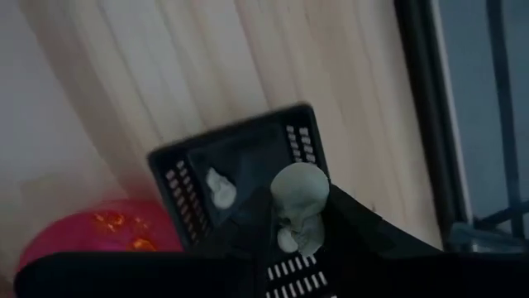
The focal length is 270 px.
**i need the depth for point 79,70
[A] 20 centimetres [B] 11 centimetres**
[A]

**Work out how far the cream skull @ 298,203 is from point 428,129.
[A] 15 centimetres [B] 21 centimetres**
[B]

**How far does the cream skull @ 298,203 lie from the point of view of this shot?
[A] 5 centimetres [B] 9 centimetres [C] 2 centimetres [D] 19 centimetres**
[B]

